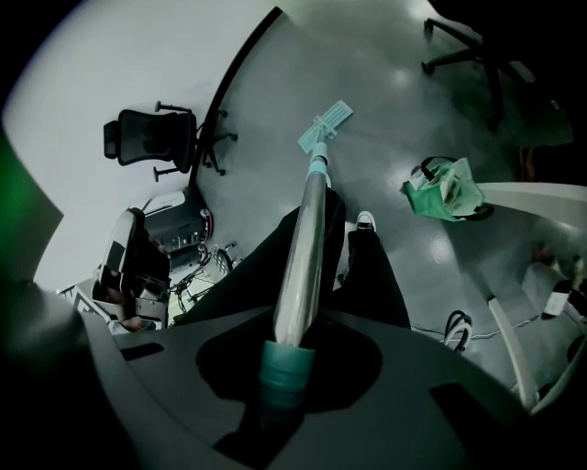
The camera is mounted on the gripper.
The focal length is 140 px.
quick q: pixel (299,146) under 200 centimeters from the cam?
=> Yes.
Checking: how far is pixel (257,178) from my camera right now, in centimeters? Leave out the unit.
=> 104.3
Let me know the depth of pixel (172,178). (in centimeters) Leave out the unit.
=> 143.9
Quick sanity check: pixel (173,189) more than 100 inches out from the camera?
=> No.
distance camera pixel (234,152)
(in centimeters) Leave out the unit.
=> 111.9
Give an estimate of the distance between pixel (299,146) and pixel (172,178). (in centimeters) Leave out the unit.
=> 181.1
